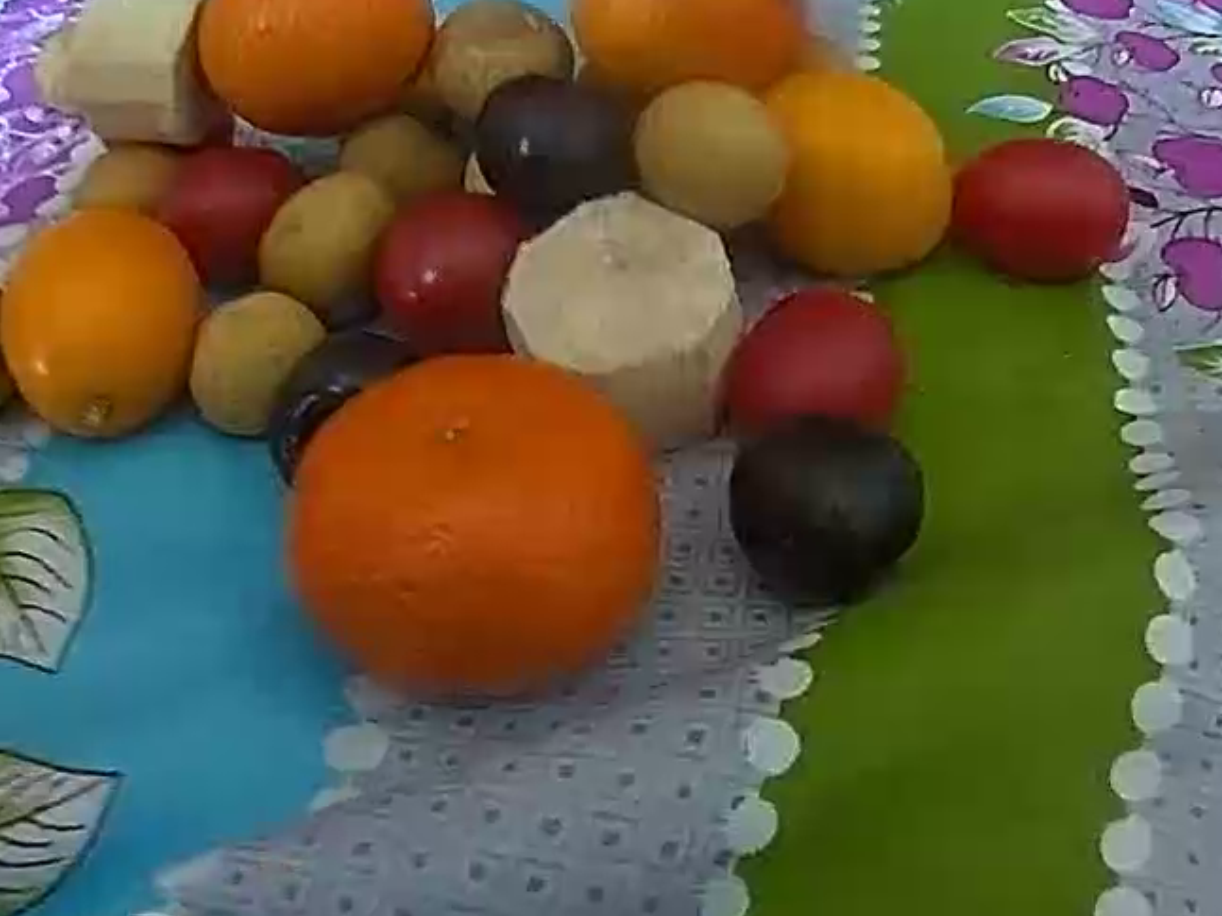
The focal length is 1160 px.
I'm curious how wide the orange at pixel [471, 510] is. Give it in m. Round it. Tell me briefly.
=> The orange at pixel [471, 510]: about 0.05 m.
